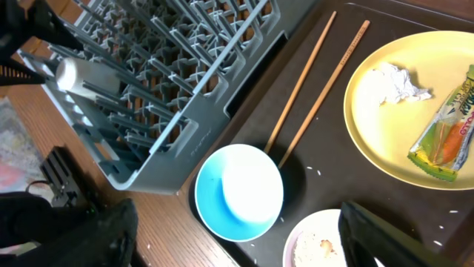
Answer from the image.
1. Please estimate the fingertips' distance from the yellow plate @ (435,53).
Roughly 328 mm.
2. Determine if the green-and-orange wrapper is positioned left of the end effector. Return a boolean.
false
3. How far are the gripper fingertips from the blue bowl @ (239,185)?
That's about 254 mm.
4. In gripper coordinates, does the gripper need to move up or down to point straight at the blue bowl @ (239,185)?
You'd move down.
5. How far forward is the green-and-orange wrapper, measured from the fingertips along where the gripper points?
The green-and-orange wrapper: 156 mm.
